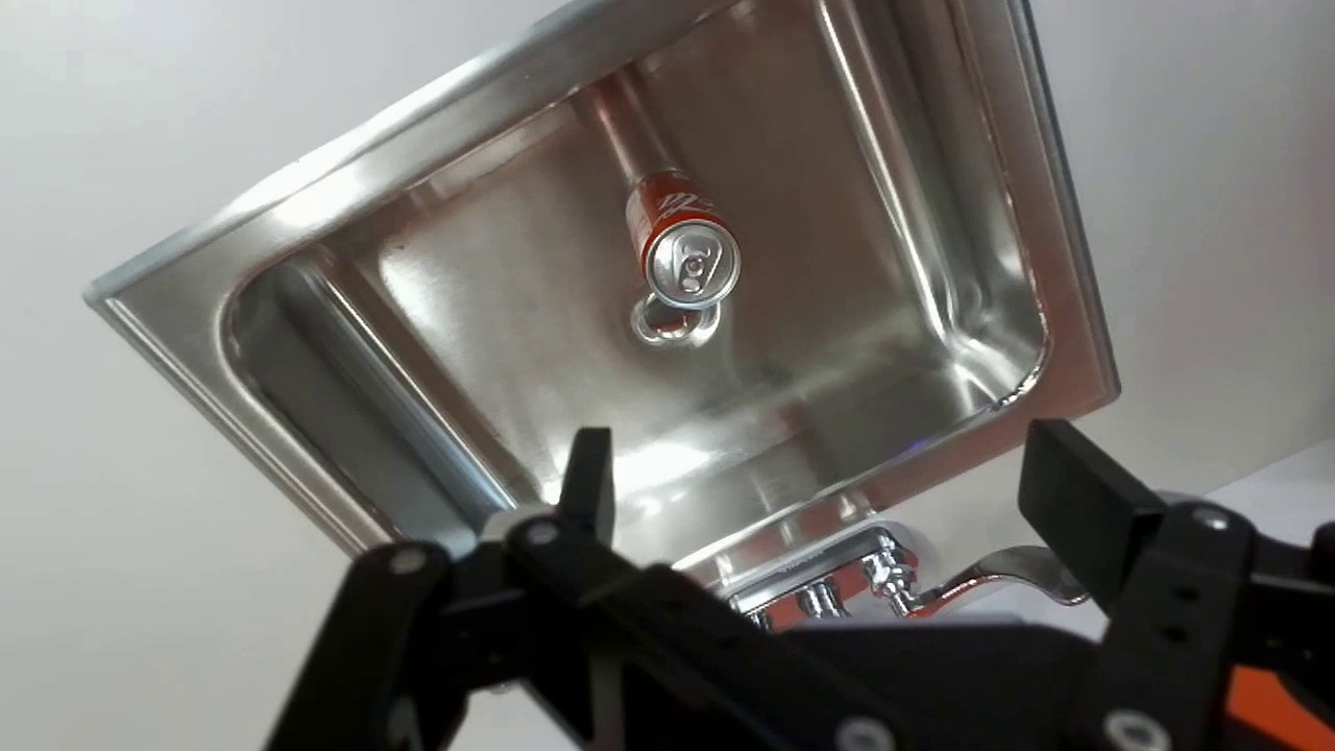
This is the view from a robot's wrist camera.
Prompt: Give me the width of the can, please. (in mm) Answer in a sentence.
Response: It's about 50 mm across.

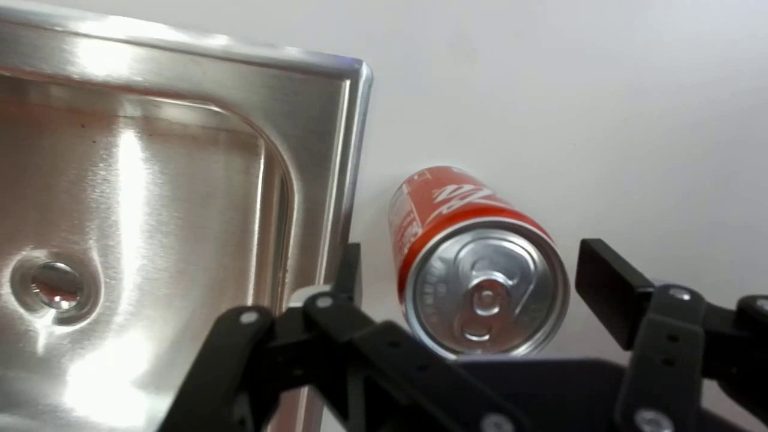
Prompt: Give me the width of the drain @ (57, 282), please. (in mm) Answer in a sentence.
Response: It's about 42 mm across.

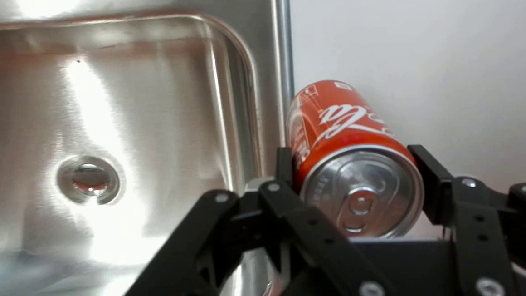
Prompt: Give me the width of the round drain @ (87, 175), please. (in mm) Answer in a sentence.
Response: It's about 66 mm across.

